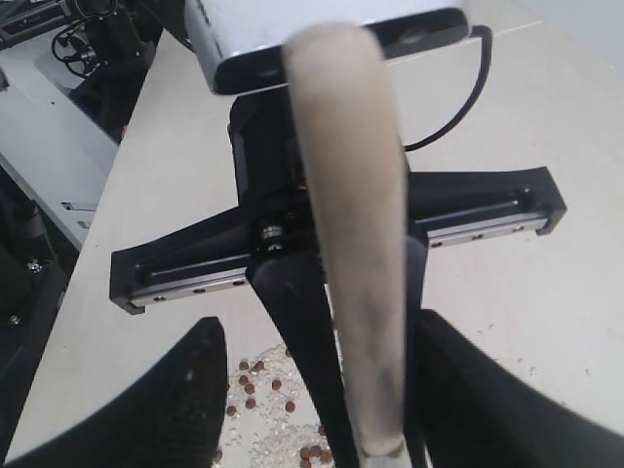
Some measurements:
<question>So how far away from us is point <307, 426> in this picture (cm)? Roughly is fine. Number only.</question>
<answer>36</answer>
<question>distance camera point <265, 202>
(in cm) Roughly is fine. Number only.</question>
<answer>14</answer>
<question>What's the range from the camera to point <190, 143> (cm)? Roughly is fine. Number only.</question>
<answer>73</answer>
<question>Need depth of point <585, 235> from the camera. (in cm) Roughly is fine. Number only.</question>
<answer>43</answer>
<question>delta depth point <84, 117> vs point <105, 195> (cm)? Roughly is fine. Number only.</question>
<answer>60</answer>
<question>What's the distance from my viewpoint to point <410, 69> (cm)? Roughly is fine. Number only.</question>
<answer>73</answer>
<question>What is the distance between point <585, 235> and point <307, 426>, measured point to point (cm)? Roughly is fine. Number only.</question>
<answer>29</answer>
